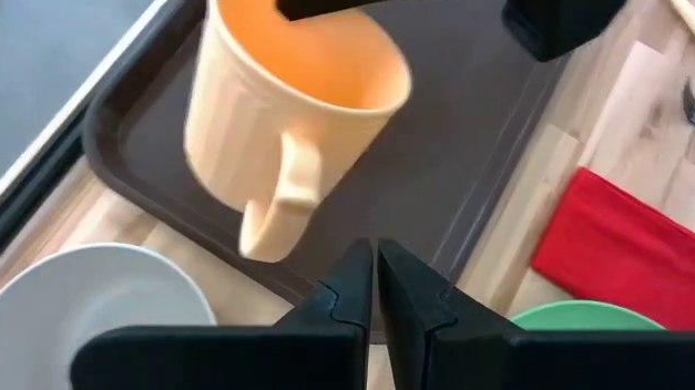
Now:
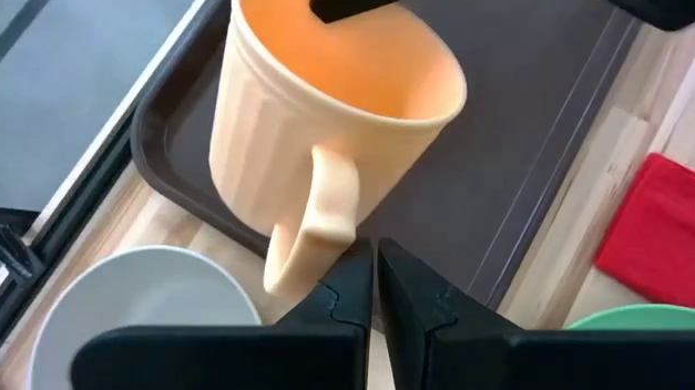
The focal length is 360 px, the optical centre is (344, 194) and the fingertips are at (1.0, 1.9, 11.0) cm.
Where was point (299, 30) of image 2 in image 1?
[268, 28]
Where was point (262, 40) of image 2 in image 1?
[236, 37]
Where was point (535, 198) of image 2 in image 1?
[481, 204]
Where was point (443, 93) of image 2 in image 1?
[392, 87]
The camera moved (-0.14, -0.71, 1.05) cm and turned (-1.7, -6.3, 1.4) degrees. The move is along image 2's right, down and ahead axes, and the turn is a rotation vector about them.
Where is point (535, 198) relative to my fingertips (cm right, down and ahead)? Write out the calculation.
In image 1: (481, 204)
Lens distortion: small
With the camera's turn undone = (481, 204) rotated by (1.7, 6.3, -1.4) degrees = (529, 190)
Parallax in y = 190 - 198 = -8 px, too small to triangulate
Estimated depth ~ 30.2 cm
Right of the camera ~ 16.2 cm
Down from the camera ~ 0.3 cm
Offset = (right, down, depth) - fingertips = (16.2, 0.3, 30.2) - (1.0, 1.9, 11.0) = (15.2, -1.6, 19.2) cm
Between the fingers? no
